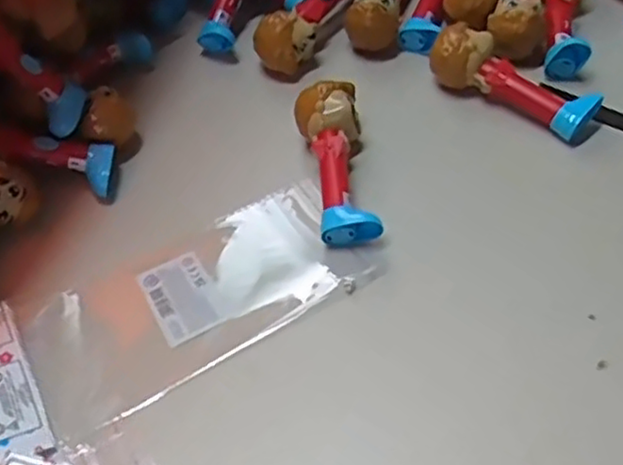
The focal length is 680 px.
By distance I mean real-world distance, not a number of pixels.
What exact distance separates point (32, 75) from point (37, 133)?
45 millimetres

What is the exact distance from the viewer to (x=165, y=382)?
1.248 ft

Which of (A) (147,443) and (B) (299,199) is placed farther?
(B) (299,199)

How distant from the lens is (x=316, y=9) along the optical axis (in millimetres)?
539

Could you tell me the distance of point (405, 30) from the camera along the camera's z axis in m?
0.541

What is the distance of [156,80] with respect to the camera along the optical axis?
554 millimetres

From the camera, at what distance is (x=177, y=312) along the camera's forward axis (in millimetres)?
410

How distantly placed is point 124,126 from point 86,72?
0.205 ft

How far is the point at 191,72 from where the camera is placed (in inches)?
22.04

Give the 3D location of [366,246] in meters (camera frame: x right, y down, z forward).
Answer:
(0.035, 0.009, 0.430)

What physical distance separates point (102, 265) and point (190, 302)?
73 millimetres

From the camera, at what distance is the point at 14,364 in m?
0.378

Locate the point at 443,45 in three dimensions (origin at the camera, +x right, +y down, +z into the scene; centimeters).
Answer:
(9.6, -13.6, 49.4)

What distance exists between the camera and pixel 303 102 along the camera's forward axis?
0.470 meters

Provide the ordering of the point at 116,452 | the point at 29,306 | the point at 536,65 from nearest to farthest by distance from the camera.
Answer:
the point at 116,452, the point at 29,306, the point at 536,65

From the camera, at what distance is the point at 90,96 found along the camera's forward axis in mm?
473

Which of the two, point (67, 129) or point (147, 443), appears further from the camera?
point (67, 129)

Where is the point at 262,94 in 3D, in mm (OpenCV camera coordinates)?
(-39, -109, 536)

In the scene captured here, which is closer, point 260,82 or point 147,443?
point 147,443

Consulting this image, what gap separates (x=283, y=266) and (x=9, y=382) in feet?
0.554

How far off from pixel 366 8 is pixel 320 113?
0.389 ft

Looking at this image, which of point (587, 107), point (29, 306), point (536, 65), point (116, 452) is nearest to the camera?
point (116, 452)

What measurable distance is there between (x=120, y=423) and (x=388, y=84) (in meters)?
0.319
